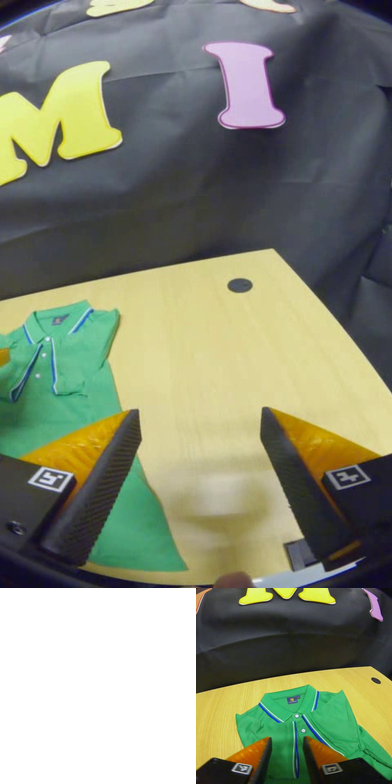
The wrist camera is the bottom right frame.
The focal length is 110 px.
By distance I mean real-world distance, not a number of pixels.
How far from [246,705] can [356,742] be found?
295 mm

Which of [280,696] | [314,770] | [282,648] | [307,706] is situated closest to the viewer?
[314,770]

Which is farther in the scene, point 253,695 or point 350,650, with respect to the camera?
point 350,650

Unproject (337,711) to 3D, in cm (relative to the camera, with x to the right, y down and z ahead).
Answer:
(10.5, 6.7, 23.3)

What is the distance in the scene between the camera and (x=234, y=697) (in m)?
0.308

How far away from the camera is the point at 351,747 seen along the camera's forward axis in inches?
5.86

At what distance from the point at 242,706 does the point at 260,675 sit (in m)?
0.166

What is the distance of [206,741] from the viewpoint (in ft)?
0.514

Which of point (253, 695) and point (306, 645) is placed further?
point (306, 645)

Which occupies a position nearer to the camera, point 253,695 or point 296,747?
point 296,747

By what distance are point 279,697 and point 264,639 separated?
0.222m

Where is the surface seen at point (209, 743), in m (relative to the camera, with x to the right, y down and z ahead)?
(-0.198, 0.146, 0.156)

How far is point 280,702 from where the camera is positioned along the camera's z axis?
0.926 ft

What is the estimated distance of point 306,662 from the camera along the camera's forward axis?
1.338ft

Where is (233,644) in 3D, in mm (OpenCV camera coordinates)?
(-199, -164, 292)

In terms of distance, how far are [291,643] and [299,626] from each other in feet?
0.248

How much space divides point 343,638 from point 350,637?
0.116 feet

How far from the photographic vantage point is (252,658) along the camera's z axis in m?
0.344

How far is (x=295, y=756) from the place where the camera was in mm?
146

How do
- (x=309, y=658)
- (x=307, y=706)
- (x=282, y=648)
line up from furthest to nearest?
(x=309, y=658), (x=282, y=648), (x=307, y=706)

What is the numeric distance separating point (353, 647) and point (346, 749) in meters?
0.444

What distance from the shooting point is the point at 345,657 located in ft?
1.401

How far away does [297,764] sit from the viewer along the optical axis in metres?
0.133
